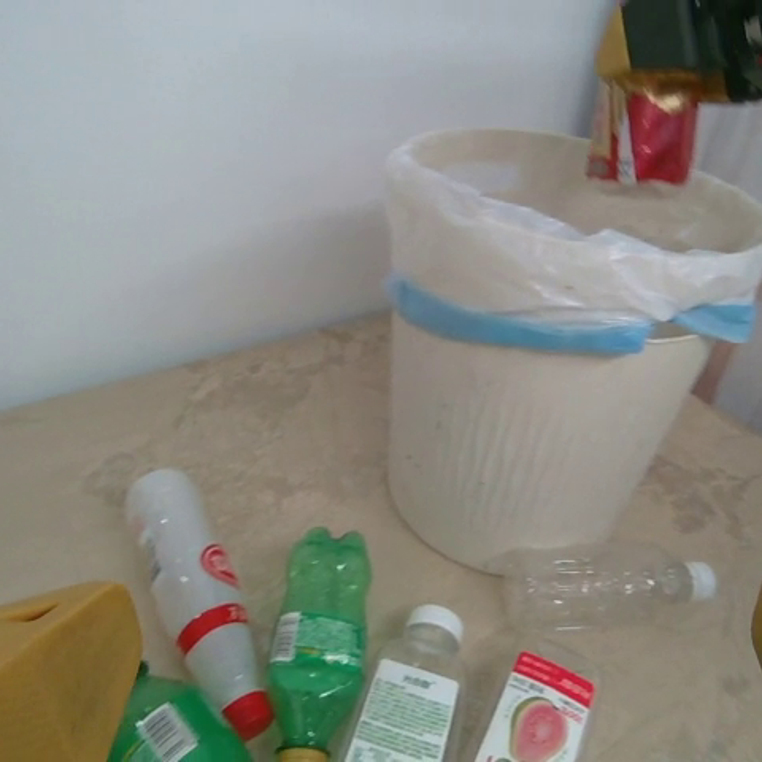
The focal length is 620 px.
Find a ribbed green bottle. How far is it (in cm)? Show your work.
Pixel: (316, 627)
Edges: (274, 637), (366, 643)
Apparent size = √((366 - 274)² + (643 - 637)²) = 92 px
Actual size ≈ 5.8 cm
Depth = focal length × actual size / apparent size = 620 × 5.8 / 92 = 39.1 cm
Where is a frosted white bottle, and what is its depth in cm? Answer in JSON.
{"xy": [188, 580], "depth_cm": 41.5}
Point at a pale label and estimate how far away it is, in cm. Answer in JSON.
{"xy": [410, 699], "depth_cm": 37.7}
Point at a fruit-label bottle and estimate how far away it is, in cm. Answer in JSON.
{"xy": [534, 723], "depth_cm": 37.0}
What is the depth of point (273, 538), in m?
0.515
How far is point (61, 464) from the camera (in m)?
0.549
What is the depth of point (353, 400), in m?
0.684
